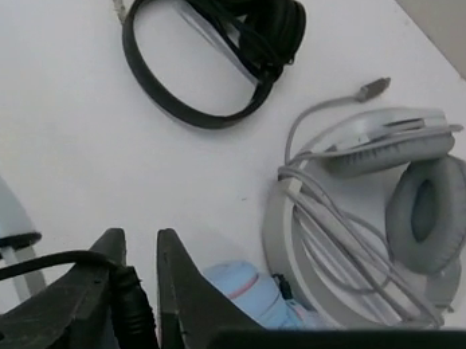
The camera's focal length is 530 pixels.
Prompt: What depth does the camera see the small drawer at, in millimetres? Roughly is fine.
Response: Small drawer not found.

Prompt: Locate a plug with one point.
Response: (138, 337)

